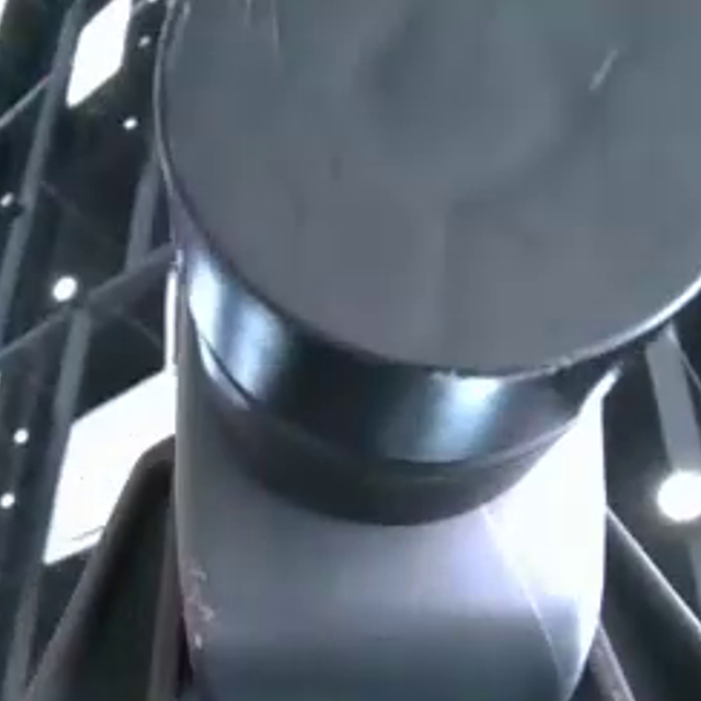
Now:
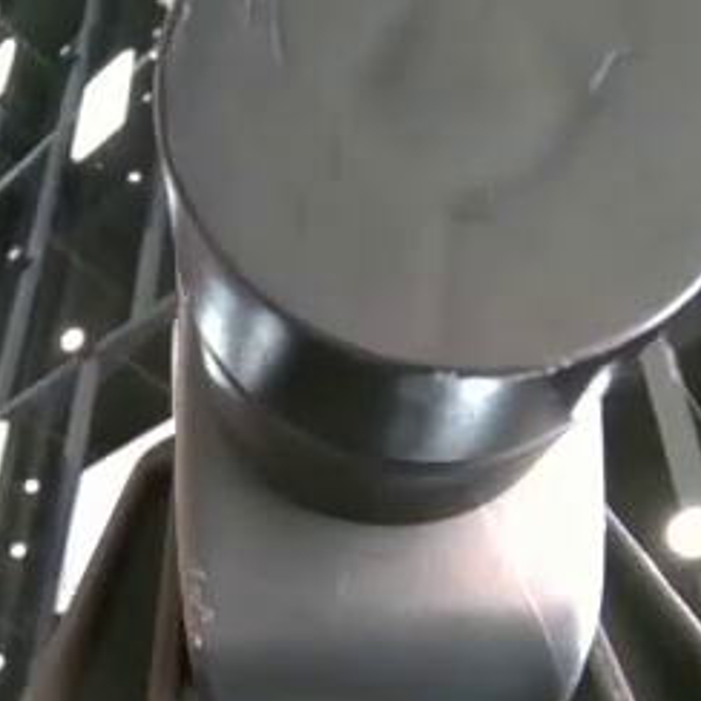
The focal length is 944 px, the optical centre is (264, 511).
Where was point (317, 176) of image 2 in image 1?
moved
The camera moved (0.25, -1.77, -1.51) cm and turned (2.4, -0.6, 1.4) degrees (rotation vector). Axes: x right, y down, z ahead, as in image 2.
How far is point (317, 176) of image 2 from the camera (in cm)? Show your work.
In image 1: it moved, so can't triangulate
Depth ≈ 5.7 cm
